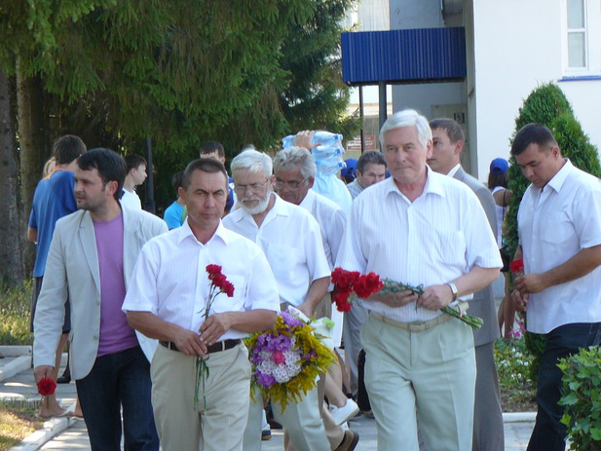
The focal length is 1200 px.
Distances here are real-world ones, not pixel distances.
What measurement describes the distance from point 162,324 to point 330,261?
2.68 meters

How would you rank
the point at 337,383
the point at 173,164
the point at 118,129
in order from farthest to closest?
1. the point at 173,164
2. the point at 118,129
3. the point at 337,383

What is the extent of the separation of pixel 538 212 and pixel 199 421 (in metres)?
2.21

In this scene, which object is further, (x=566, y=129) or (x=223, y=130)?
(x=223, y=130)

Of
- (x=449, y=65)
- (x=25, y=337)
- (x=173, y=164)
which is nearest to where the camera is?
(x=25, y=337)

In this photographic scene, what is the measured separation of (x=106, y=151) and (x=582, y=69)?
15.6 meters

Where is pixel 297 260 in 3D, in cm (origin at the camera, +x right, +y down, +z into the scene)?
(-2, 20, 686)

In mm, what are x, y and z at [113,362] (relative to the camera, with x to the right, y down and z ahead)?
(-933, 688, 6081)

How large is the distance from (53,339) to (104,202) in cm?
74

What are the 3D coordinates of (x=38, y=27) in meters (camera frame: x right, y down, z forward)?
(-2.52, -1.91, 11.83)

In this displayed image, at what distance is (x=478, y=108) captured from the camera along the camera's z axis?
67.3 ft

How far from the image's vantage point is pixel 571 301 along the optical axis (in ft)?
20.9

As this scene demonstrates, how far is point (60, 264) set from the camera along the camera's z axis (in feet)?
20.3

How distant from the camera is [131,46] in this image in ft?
50.1

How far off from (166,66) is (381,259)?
11.1m

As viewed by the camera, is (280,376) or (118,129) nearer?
(280,376)

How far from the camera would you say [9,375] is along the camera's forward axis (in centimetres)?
1246

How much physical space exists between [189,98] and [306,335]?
11.3 metres

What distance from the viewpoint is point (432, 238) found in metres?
5.54

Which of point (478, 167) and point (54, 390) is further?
point (478, 167)

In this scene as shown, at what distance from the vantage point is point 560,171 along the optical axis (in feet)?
21.1

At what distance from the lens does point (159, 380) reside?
5.64m

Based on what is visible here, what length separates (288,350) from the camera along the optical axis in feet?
18.6
